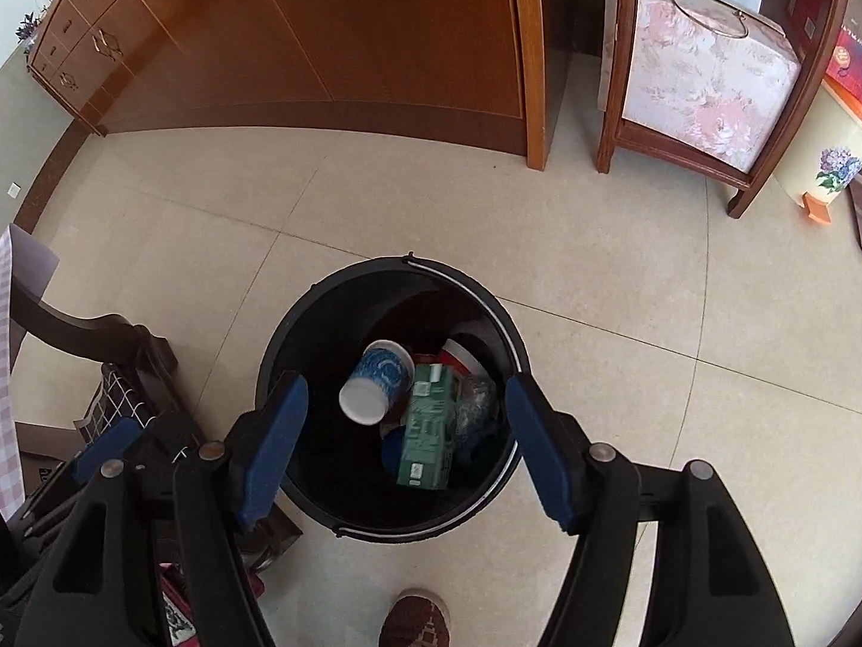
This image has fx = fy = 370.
Which one is closer to the lens, the black round trash bin or the long wooden cabinet, in this image?
(A) the black round trash bin (B) the long wooden cabinet
(A) the black round trash bin
Determine the physical width of the blue-and-white paper cup.
(A) 0.059 metres (B) 0.107 metres
(A) 0.059 metres
How far is it from the green milk carton located at (428, 426) over to the blue-and-white paper cup located at (378, 381)?
(A) 0.073 metres (B) 0.141 metres (C) 0.037 metres
(A) 0.073 metres
Tell me how far into the scene the green milk carton sits, measured from the camera.
(A) 0.710 metres (B) 0.365 metres
(B) 0.365 metres
